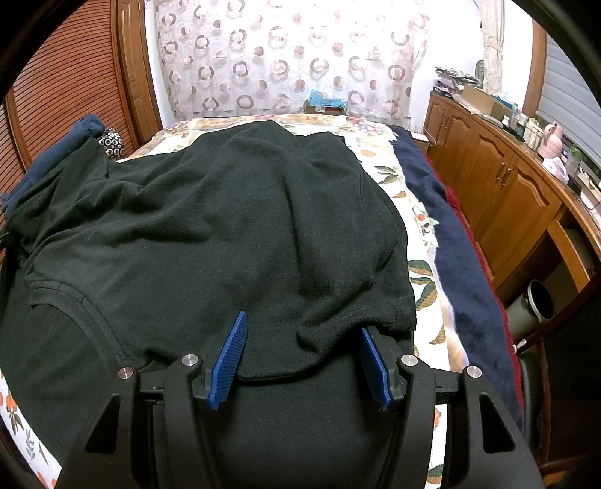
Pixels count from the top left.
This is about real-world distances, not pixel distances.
Please compute the straight-line distance between the spot at pixel (467, 296) and the spot at pixel (198, 334). -> 54.3 centimetres
Please compute the straight-line distance between the spot at pixel (175, 409) and the spot at pixel (232, 124). -> 131.3 centimetres
Please compute the straight-line distance between the spot at pixel (463, 230) and the spot at pixel (455, 307). -> 27.8 centimetres
Does the spot at pixel (463, 230) sit beyond the 23 centimetres mark from the camera? Answer yes or no. -> Yes
How far back from the lens is the spot at pixel (467, 296)? -> 43.2 centimetres
